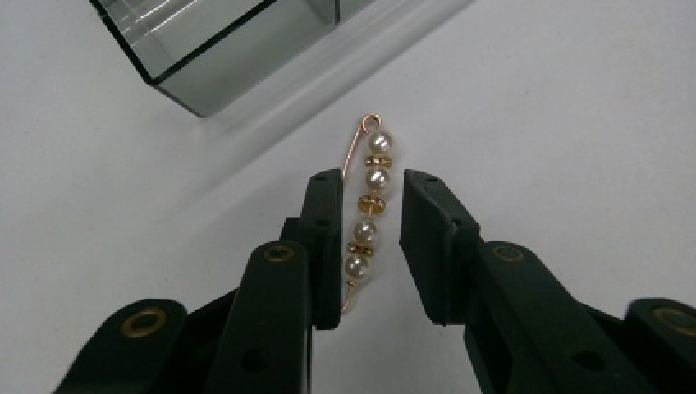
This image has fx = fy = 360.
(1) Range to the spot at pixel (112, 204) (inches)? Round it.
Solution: About 5 in
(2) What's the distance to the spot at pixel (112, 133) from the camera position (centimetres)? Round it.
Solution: About 14 cm
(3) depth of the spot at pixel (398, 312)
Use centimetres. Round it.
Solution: About 13 cm
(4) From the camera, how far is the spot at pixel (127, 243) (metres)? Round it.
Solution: About 0.14 m
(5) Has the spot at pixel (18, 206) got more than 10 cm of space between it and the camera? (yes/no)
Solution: Yes
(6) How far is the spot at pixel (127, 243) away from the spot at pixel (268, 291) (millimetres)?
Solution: About 105 mm
